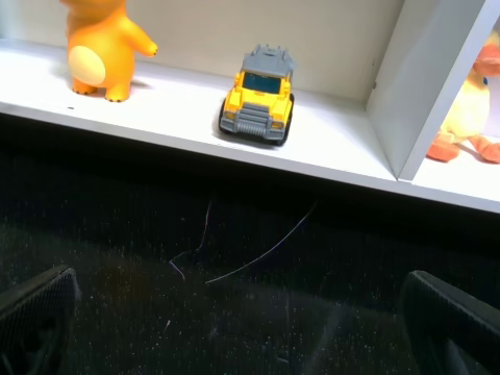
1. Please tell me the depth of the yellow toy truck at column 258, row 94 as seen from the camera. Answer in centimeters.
Maybe 28.5 centimeters.
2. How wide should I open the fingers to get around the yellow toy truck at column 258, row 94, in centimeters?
It's about 5.3 centimeters across.
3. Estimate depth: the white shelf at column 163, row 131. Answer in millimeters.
305 millimeters or so.
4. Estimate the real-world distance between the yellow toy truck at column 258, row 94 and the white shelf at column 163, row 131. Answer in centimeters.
I get 9.1 centimeters.
